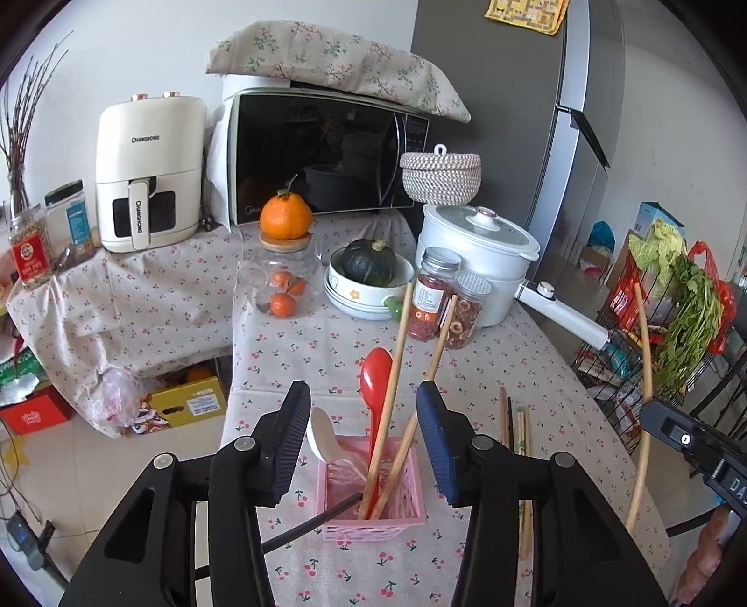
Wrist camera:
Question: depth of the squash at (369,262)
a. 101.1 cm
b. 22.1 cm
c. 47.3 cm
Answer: c

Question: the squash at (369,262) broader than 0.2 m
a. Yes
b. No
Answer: b

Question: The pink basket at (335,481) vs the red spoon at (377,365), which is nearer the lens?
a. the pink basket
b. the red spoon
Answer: b

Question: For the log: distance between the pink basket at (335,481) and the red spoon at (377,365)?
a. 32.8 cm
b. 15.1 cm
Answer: b

